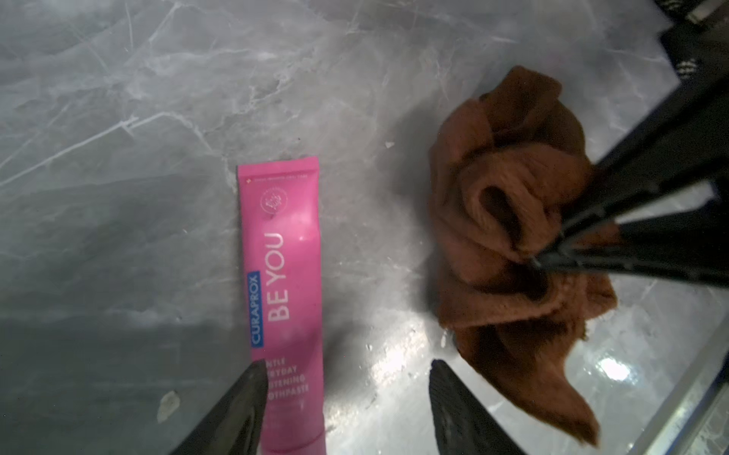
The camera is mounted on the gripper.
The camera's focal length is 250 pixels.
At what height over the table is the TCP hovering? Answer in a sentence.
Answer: The drop is 0.046 m.
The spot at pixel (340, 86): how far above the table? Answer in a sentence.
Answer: Its height is 0.000 m.
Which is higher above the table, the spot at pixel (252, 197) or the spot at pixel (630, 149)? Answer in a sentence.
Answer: It's the spot at pixel (630, 149).
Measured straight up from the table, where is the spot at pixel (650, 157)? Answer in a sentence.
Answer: Its height is 0.089 m.
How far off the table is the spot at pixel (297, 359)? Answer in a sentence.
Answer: Its height is 0.019 m.
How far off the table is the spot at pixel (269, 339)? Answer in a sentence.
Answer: It's 0.021 m up.
